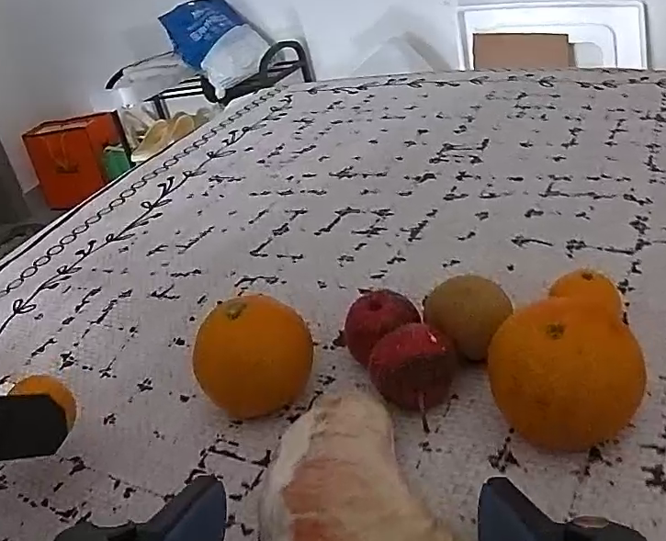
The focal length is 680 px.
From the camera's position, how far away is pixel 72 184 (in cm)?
224.1

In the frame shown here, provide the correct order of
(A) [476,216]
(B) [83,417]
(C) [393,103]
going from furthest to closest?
(C) [393,103]
(A) [476,216]
(B) [83,417]

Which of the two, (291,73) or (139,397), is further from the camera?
(291,73)

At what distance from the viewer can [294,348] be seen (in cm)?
19.4

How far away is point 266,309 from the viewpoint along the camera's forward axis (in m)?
0.197

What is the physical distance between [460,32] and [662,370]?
152.9 cm

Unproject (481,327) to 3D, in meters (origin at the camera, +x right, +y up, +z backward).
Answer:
(0.041, -0.015, -0.185)

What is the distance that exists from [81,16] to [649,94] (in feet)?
7.178

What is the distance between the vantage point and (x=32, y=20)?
7.287 ft

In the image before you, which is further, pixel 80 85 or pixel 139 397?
pixel 80 85

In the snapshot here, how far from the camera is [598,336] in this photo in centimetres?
15.3

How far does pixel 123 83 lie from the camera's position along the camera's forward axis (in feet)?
6.115

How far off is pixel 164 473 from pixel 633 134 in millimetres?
257

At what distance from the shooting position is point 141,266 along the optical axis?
29.6 centimetres

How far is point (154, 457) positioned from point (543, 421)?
111mm

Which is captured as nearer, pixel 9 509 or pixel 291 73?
pixel 9 509

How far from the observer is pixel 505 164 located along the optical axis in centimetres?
30.5

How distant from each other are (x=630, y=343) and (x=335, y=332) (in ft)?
0.322

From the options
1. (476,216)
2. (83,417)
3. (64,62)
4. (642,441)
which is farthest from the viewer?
(64,62)

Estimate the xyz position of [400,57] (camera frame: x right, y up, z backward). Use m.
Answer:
(0.152, 0.495, -1.529)

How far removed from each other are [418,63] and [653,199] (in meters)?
1.360

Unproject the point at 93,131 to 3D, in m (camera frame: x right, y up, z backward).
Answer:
(-0.777, 0.460, -2.105)

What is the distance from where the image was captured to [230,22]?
70.00 inches
